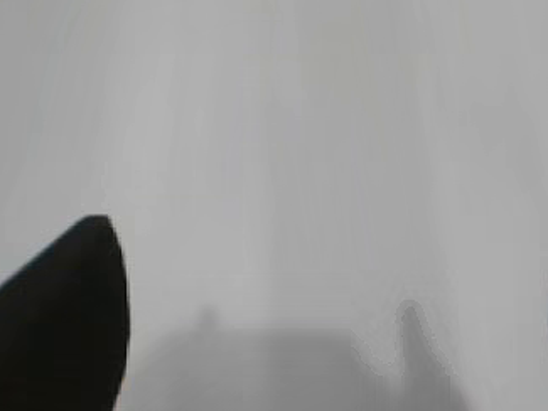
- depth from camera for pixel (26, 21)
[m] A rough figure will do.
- About 0.36 m.
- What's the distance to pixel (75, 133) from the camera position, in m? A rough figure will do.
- About 0.33 m.
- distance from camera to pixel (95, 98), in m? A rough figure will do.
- About 0.34 m.
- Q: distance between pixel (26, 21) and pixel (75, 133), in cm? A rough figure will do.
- About 7 cm.
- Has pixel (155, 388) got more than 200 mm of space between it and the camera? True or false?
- True.
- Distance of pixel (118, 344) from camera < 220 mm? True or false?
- True.
